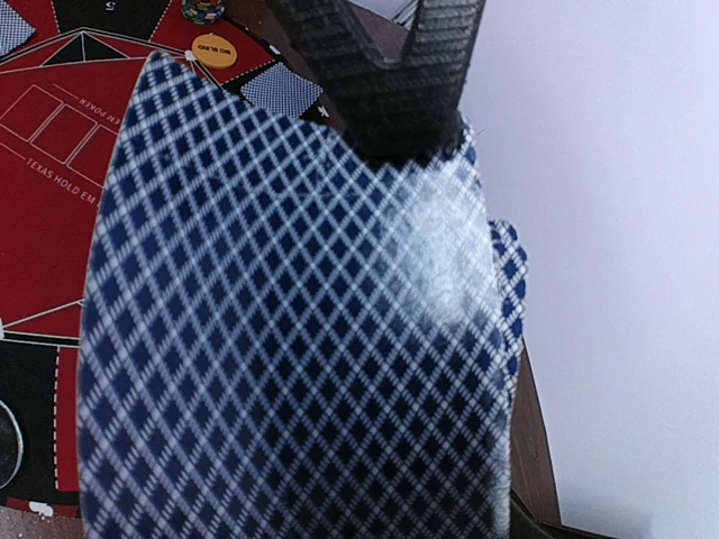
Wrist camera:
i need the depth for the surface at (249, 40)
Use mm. Roughly 354 mm.
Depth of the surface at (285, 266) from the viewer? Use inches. Roughly 2.3 in.
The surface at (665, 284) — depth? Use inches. Roughly 14.5 in.
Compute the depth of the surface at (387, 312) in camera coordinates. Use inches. Roughly 2.4 in.
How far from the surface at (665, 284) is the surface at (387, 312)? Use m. Roughly 0.477 m.
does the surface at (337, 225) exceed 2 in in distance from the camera Yes.
